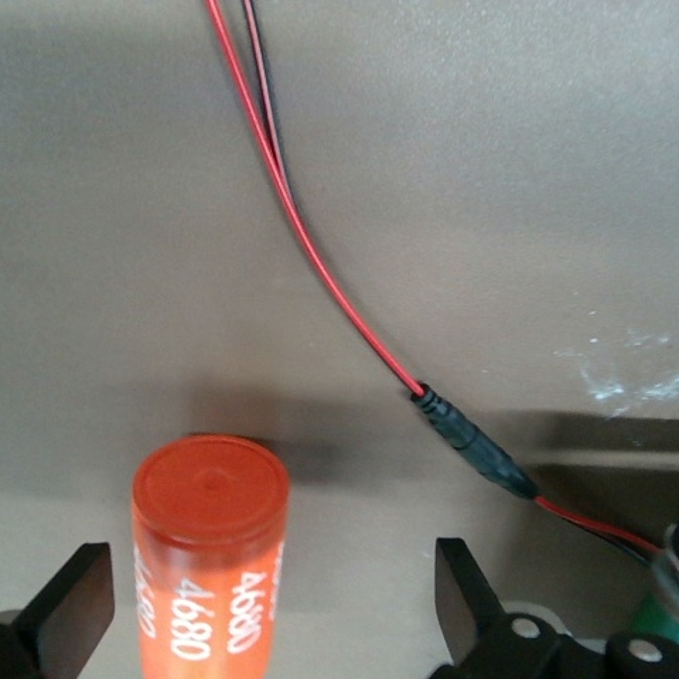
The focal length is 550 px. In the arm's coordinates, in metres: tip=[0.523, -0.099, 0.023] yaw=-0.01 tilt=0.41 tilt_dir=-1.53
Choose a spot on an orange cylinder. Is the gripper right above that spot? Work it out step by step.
Orange cylinder: at (211, 494)
Spot straight below the gripper: (277, 552)
Gap right in the picture ≈ -0.018 m
Gap up in the picture ≈ 0.020 m
Picture right, in the arm's axes = (cos(yaw), sin(yaw)) = (cos(-0.01), sin(-0.01)) = (1.000, -0.010)
Picture up, in the arm's axes = (-sin(yaw), cos(yaw)) = (0.010, 1.000)
Move = gap right * picture right + gap up * picture up = -0.018 * (1.000, -0.010) + 0.020 * (0.010, 1.000) = (-0.018, 0.020) m
New position = tip + move = (0.523, -0.099) + (-0.018, 0.020) = (0.505, -0.079) m
Length of the move = sqrt((-0.018)^2 + 0.020^2) = 0.027 m
Lined up (within 0.02 m)? 0.027 >= 0.02, so no
